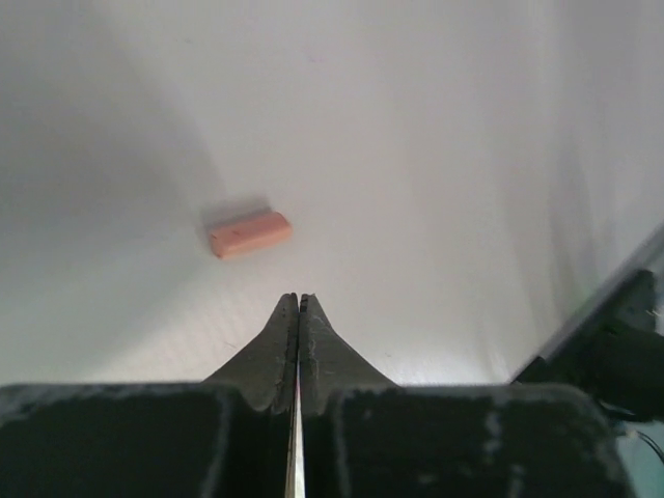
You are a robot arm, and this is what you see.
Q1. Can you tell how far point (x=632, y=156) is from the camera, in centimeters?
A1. about 38.5cm

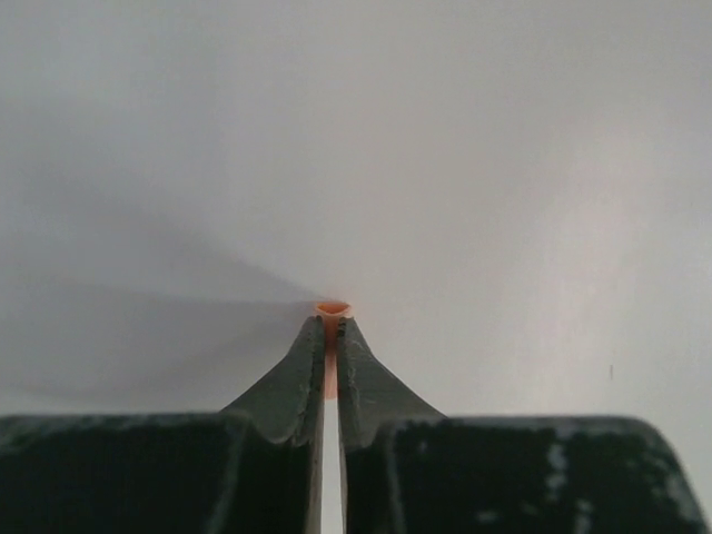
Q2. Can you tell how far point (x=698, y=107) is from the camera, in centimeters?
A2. about 13.5cm

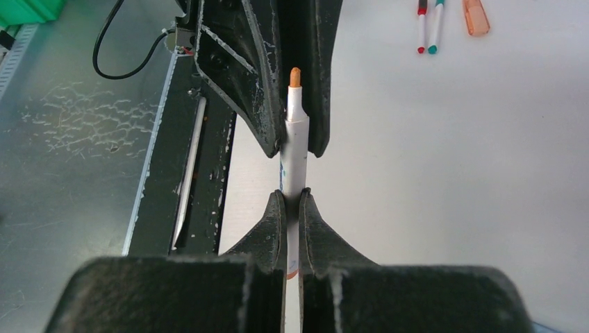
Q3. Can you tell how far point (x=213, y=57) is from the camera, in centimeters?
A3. about 16.0cm

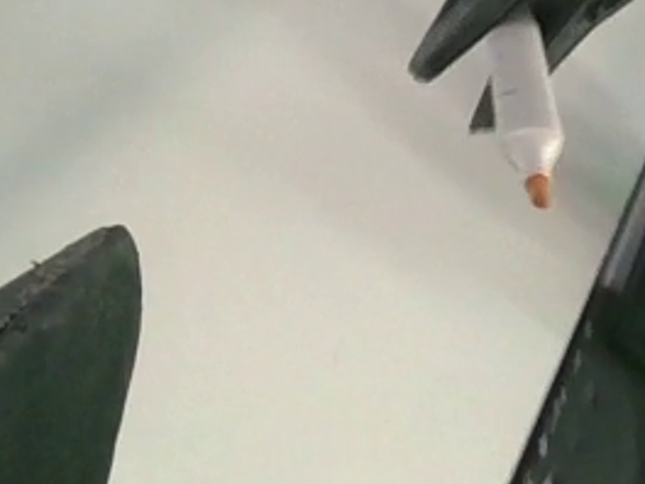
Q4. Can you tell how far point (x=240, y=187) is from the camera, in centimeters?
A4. about 41.9cm

